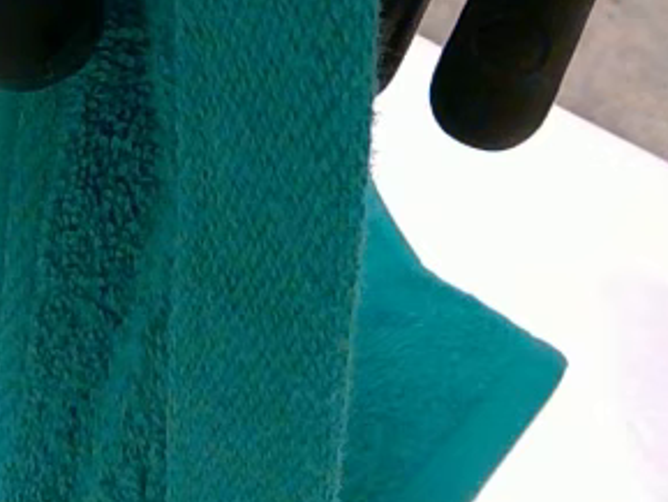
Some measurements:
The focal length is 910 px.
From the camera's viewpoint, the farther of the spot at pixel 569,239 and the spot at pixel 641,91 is the spot at pixel 641,91.
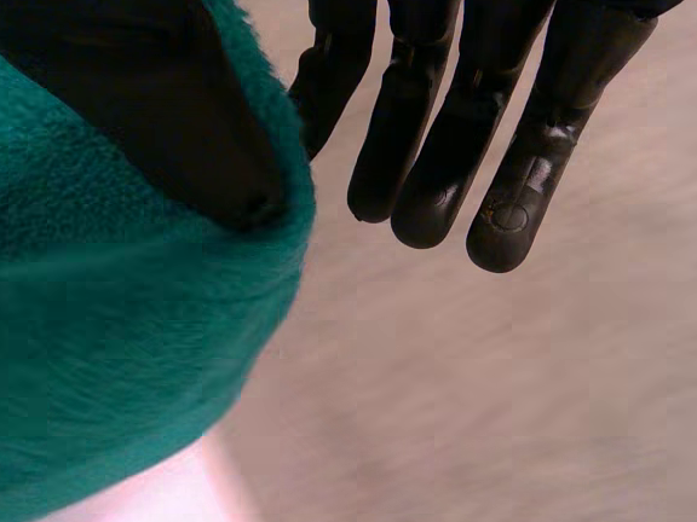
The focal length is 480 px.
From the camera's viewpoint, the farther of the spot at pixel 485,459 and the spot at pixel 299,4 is the spot at pixel 299,4.
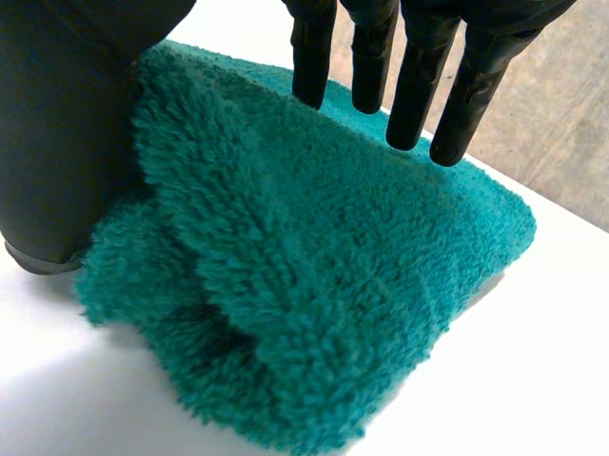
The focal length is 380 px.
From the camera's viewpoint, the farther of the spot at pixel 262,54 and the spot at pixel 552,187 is the spot at pixel 262,54.
